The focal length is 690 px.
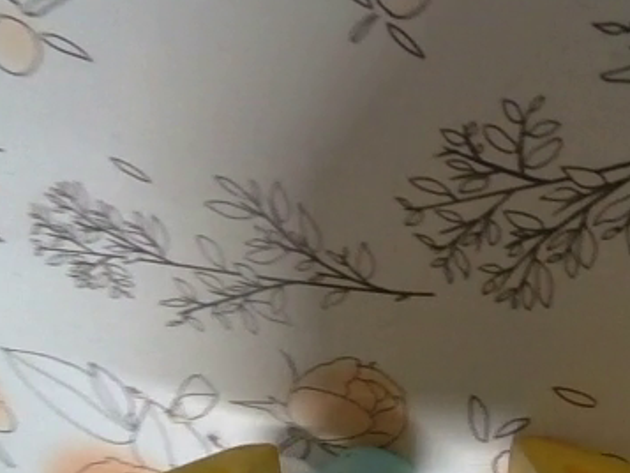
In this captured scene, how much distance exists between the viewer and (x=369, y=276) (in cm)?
8.6

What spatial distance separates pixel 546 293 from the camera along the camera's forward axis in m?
0.078

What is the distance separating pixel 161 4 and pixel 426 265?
0.043 metres

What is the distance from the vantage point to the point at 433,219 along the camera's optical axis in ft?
0.260

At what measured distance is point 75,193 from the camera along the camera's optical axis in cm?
9.9

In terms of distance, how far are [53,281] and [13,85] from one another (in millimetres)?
31

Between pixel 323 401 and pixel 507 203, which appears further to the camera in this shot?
pixel 323 401

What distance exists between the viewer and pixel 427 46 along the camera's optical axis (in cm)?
7.0

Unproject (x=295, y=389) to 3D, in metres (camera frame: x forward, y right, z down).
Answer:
(0.100, -0.003, 0.022)

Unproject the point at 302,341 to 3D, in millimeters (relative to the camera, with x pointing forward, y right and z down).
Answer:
(96, -1, 14)

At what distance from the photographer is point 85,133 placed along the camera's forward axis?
0.093m

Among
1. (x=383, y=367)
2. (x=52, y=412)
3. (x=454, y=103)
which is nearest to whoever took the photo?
(x=454, y=103)

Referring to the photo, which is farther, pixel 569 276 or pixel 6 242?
pixel 6 242

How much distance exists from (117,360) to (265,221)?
40mm

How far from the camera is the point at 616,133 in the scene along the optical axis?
67 millimetres

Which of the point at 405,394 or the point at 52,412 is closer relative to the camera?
the point at 405,394

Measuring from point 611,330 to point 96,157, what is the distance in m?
0.069

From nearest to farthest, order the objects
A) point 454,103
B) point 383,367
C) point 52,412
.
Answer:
point 454,103, point 383,367, point 52,412

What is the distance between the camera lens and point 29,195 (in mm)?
102

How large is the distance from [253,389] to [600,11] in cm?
7.0

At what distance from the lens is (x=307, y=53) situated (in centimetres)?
7.6

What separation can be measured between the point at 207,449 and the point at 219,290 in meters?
0.032

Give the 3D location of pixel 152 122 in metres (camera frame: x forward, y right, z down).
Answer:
(0.088, -0.020, -0.014)
